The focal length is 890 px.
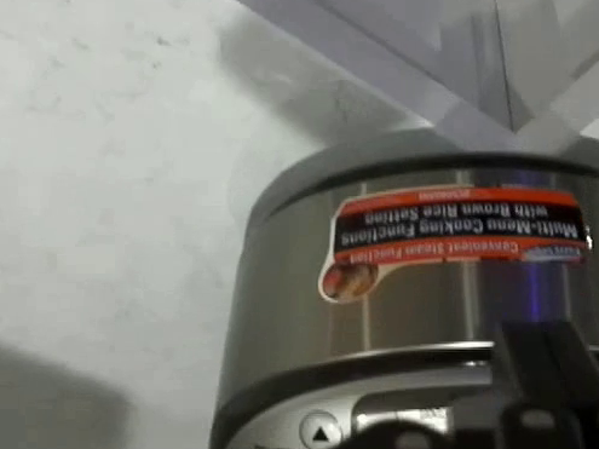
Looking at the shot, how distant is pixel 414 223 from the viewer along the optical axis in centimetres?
34.1

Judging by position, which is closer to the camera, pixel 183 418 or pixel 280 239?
pixel 280 239

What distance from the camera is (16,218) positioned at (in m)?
0.466

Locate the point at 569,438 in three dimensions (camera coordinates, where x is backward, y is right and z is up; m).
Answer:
(-0.119, 0.037, -0.030)

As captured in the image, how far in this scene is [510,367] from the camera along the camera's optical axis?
0.145 m

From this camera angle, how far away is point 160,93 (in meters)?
0.399

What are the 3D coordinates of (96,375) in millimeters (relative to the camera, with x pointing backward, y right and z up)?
(-567, -127, -96)

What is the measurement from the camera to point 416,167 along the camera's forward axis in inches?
14.46

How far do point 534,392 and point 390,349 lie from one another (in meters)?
0.172

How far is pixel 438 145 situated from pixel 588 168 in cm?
6.8

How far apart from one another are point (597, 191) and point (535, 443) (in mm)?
255

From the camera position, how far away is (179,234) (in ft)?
1.527

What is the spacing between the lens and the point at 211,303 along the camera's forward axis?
503 millimetres

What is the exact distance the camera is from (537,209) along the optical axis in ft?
1.114

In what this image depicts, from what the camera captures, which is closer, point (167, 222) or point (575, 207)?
point (575, 207)

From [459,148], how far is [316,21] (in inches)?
3.46

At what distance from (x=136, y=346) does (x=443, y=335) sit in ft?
0.923

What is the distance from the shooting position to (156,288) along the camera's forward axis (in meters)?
0.498

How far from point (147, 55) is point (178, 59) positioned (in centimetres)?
1.3

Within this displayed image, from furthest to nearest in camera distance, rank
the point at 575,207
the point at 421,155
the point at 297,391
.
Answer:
1. the point at 421,155
2. the point at 575,207
3. the point at 297,391

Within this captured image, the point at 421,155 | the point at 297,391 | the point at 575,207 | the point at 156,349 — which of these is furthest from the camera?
the point at 156,349

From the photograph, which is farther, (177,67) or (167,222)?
(167,222)

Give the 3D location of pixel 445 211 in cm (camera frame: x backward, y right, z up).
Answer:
(-34.3, 5.7, 0.5)
